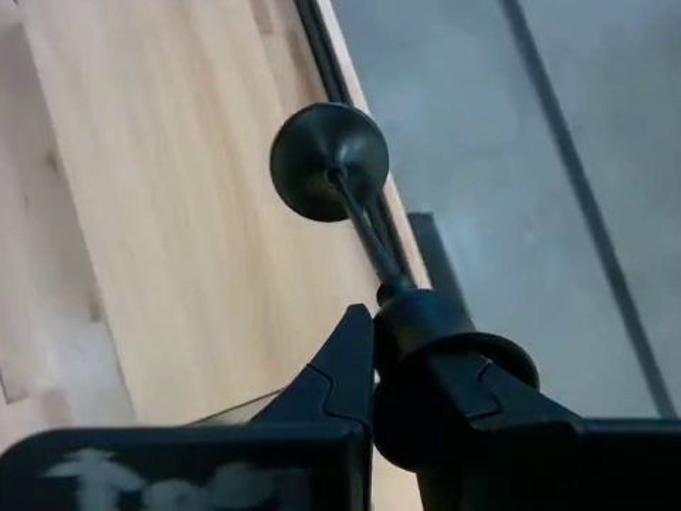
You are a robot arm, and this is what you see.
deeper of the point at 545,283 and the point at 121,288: the point at 545,283
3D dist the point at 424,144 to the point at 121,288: 126 centimeters
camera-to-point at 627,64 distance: 178 centimeters
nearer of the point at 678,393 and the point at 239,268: the point at 239,268
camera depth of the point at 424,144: 150 centimeters
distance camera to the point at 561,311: 153 centimeters
